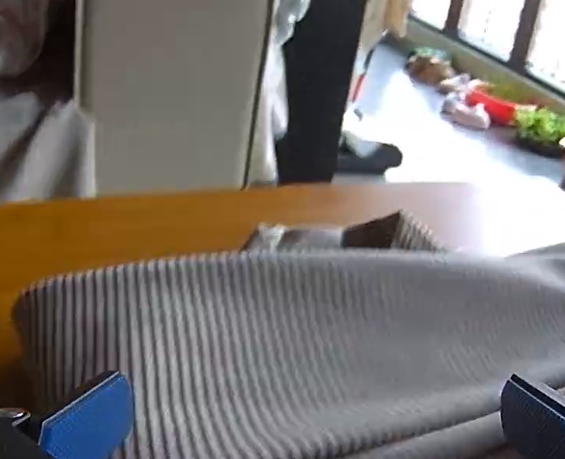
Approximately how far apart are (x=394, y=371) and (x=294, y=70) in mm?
1152

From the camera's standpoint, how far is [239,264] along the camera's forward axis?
20.5cm

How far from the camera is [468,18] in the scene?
10.464ft

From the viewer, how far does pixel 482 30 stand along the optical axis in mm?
3081

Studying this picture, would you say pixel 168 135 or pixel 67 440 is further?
pixel 168 135

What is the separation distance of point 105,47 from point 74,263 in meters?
0.440

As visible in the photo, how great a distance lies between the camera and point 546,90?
2.482m

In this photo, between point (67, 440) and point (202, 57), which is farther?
point (202, 57)

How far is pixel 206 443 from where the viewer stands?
5.67 inches

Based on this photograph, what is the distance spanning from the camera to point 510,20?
284.2 cm

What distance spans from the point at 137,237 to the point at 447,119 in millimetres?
2303

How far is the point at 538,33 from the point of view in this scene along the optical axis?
2.653m

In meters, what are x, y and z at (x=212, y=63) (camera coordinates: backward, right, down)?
(-0.691, -0.087, -0.203)

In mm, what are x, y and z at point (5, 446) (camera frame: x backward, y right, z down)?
(-83, -46, 35)

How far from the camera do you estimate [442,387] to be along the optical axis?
0.163 m

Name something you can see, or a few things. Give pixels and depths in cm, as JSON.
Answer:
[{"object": "garment", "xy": [312, 346], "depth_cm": 17.6}]

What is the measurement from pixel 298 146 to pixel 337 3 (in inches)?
13.80

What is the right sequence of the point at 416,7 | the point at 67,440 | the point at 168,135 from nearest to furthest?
the point at 67,440 < the point at 168,135 < the point at 416,7
